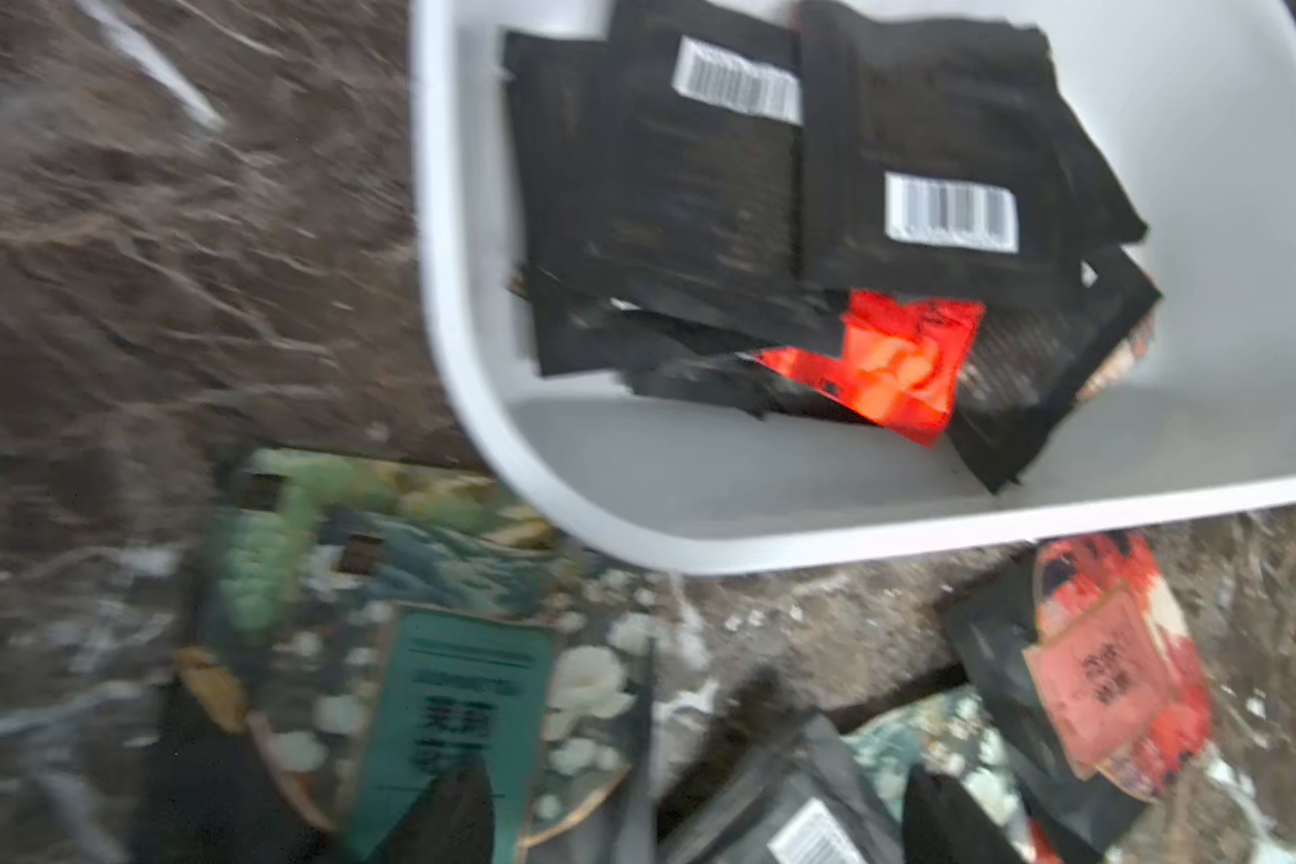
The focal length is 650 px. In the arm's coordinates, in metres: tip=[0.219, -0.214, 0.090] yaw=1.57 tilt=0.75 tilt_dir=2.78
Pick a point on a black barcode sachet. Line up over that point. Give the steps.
Black barcode sachet: pixel (810, 844)
Where the gripper would land: (630, 722)
Error right in the picture ~ 0.049 m
Error up in the picture ~ -0.031 m
Picture right, in the arm's axes = (cos(yaw), sin(yaw)) = (cos(1.57), sin(1.57)) = (0.001, 1.000)
Picture up, in the arm's axes = (-sin(yaw), cos(yaw)) = (-1.000, 0.001)
Move = error right * picture right + error up * picture up = 0.049 * (0.001, 1.000) + (-0.031) * (-1.000, 0.001) = (0.031, 0.049) m
Target = tip + move = (0.219, -0.214) + (0.031, 0.049) = (0.250, -0.165) m
Distance to move = sqrt(0.031**2 + 0.049**2) = 0.058 m
Lined up already (within 0.02 m)? 0.058 >= 0.02, so no
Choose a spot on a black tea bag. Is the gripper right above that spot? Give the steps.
Black tea bag: pixel (959, 185)
Where the gripper would land: (630, 722)
Error right in the picture ~ 0.076 m
Error up in the picture ~ 0.124 m
Picture right, in the arm's axes = (cos(yaw), sin(yaw)) = (cos(1.57), sin(1.57)) = (0.001, 1.000)
Picture up, in the arm's axes = (-sin(yaw), cos(yaw)) = (-1.000, 0.001)
Move = error right * picture right + error up * picture up = 0.076 * (0.001, 1.000) + 0.124 * (-1.000, 0.001) = (-0.124, 0.076) m
Target = tip + move = (0.219, -0.214) + (-0.124, 0.076) = (0.095, -0.138) m
Distance to move = sqrt((-0.124)**2 + 0.076**2) = 0.145 m
Lined up (within 0.02 m)? 0.145 >= 0.02, so no
